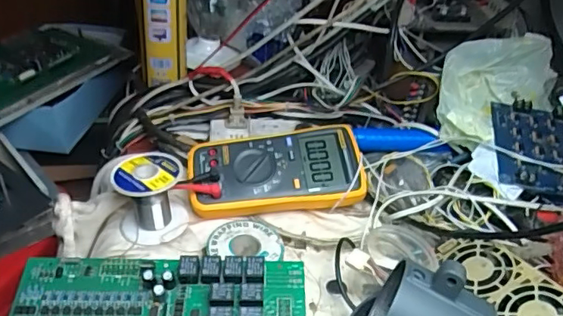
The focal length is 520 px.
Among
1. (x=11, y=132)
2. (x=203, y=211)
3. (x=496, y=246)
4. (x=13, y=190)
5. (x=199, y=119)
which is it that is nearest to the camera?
(x=496, y=246)

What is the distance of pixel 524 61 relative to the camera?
0.618m

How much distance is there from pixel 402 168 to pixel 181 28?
35.4cm

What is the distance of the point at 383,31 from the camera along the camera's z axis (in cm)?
64.8

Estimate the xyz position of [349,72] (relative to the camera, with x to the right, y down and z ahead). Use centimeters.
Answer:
(9.9, -12.4, 76.5)

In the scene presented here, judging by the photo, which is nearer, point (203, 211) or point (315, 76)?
point (203, 211)

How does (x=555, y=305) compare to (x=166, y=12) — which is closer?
(x=555, y=305)

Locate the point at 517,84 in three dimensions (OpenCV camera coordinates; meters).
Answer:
(0.274, -0.086, 0.609)

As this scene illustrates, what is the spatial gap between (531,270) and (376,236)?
13.4cm

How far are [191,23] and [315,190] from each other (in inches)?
20.05

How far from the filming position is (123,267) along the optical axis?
1.416ft

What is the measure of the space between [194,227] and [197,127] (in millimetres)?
181

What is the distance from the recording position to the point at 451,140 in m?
0.581

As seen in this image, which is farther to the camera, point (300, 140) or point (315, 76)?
point (315, 76)

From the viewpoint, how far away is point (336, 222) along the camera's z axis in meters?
0.538

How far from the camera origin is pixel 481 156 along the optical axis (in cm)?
54.3

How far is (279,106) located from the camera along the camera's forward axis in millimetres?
664

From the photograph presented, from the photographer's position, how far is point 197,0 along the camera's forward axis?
2.610 feet

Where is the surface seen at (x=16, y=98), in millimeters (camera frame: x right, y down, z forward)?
(-420, -94, 830)

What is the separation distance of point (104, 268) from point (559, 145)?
47.2 cm

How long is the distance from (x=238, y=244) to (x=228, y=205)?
0.179 feet

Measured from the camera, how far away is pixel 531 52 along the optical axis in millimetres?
624

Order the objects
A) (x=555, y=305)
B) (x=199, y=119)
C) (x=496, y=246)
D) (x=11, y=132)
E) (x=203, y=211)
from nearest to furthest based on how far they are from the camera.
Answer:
(x=555, y=305), (x=496, y=246), (x=203, y=211), (x=199, y=119), (x=11, y=132)
